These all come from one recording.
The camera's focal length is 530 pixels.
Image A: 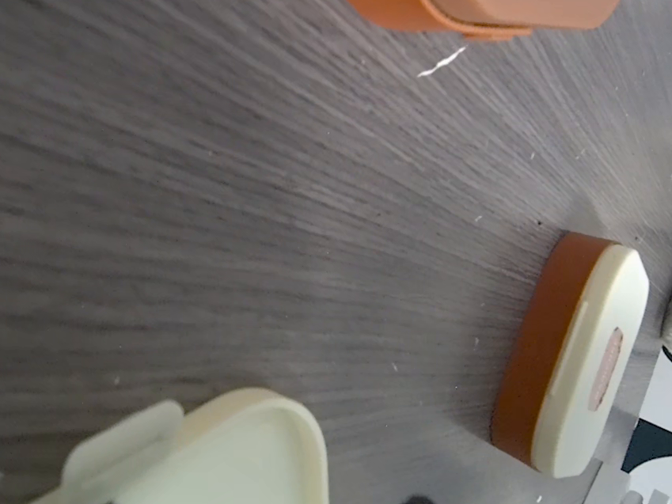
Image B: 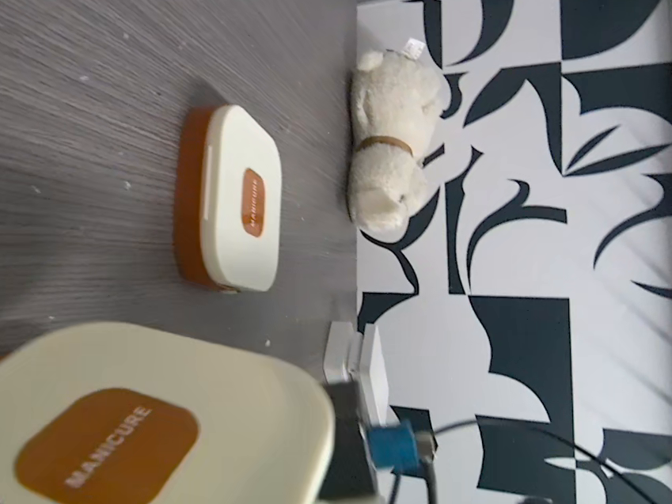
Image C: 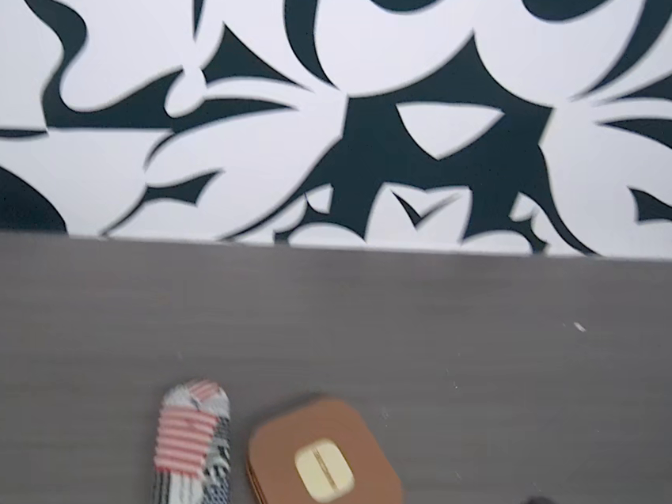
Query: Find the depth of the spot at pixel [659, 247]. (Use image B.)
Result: 81.0 cm.
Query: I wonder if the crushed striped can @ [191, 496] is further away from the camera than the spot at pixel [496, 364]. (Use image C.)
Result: No.
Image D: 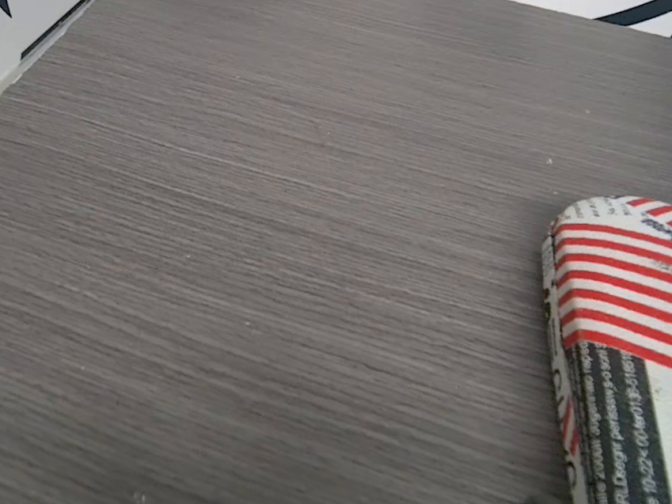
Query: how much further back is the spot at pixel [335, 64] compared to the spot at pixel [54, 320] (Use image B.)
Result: 50.1 cm.
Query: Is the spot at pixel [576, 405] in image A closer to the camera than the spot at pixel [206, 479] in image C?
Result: Yes.
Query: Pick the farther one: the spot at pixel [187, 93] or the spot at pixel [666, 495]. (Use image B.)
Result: The spot at pixel [666, 495].
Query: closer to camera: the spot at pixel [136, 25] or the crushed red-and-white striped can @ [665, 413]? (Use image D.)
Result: The crushed red-and-white striped can @ [665, 413].
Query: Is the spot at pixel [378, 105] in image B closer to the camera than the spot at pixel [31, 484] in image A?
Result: No.
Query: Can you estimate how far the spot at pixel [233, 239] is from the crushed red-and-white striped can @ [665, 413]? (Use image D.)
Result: 15.4 cm.
